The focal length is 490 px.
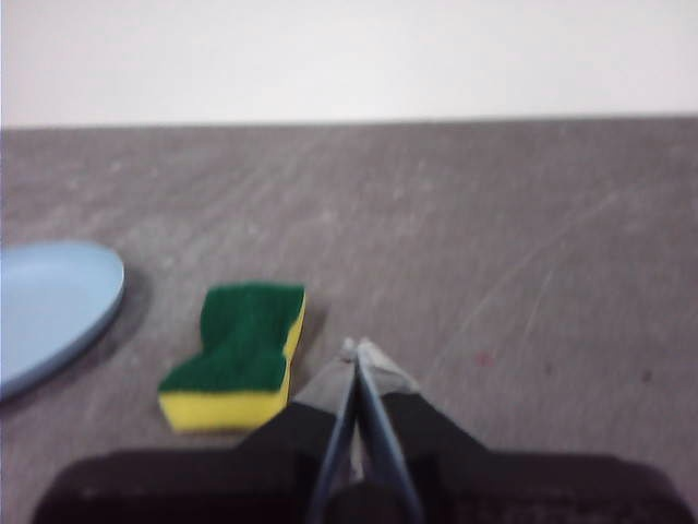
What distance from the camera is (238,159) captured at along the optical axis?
0.672 meters

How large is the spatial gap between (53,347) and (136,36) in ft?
2.094

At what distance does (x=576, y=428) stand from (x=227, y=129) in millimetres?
706

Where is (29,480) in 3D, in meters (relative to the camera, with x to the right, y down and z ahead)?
(-0.172, 0.116, 0.258)

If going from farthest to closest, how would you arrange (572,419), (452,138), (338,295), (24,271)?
(452,138) → (24,271) → (338,295) → (572,419)

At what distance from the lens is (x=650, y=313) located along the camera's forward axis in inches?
13.03

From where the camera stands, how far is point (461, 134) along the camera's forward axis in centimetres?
68.5

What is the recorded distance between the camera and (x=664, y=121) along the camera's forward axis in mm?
659

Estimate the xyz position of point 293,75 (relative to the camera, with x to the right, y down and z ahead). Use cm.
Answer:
(-10.1, -29.2, 77.9)

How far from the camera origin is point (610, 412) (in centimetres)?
26.6

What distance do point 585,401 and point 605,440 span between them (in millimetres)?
26

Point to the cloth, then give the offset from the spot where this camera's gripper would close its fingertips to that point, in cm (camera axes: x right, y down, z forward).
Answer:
(237, 357), offset (-6.7, 2.8, 13.9)

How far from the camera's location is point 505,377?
0.293m

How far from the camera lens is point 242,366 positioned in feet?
0.881

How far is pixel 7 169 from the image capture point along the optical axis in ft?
2.353

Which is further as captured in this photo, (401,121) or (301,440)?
(401,121)

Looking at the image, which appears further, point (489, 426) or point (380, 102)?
point (380, 102)

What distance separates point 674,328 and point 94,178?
0.662 metres
